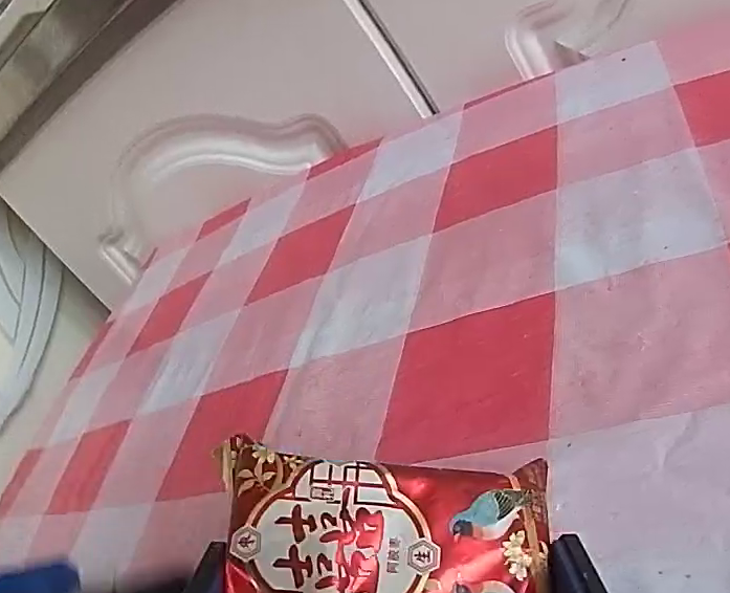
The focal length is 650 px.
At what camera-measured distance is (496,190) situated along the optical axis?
0.258m

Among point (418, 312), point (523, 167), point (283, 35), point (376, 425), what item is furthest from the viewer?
point (283, 35)

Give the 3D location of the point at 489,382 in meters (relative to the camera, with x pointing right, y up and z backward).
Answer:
(0.036, -0.025, -0.181)

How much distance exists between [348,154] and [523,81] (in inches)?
4.61

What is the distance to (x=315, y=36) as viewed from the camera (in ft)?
1.172

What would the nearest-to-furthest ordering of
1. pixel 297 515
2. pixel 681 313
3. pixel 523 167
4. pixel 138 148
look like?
pixel 297 515, pixel 681 313, pixel 523 167, pixel 138 148

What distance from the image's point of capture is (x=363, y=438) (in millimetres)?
195

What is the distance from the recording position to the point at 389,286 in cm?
25.2

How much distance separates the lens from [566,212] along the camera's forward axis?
0.720 ft

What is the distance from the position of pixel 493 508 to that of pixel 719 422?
6.0 cm

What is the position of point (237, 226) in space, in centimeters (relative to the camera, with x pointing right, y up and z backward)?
(-8.6, 4.8, -42.5)

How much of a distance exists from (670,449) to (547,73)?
0.247 meters

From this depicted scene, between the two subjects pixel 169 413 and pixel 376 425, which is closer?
pixel 376 425

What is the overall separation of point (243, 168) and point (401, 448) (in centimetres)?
30.8

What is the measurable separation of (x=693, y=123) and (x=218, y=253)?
0.292 metres

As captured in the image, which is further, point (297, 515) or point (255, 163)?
point (255, 163)

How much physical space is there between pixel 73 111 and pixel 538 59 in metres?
0.337

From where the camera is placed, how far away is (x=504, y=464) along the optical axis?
0.512 ft

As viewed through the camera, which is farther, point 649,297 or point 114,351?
point 114,351

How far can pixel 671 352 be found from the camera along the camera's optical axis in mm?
149

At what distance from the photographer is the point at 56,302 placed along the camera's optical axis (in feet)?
2.122

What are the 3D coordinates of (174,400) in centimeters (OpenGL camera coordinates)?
(-9.1, -4.8, -29.4)

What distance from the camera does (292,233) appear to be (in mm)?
354
